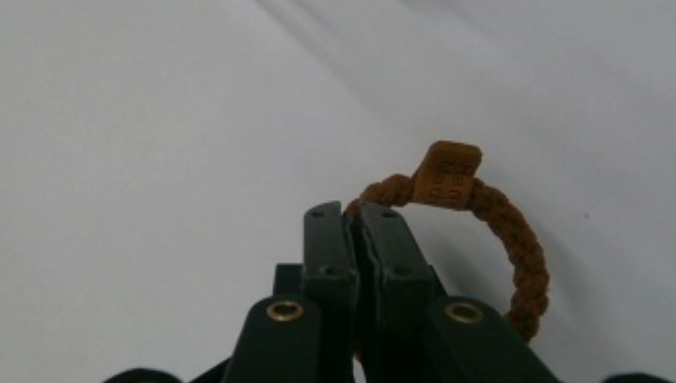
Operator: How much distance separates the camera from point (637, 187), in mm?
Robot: 143
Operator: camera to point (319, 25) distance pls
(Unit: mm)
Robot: 184
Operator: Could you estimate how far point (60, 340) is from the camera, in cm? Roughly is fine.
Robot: 15
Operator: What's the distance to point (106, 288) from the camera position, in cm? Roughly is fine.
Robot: 16
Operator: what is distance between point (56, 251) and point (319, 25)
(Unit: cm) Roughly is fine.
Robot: 14
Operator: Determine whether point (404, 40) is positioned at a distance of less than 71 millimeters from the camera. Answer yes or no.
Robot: No
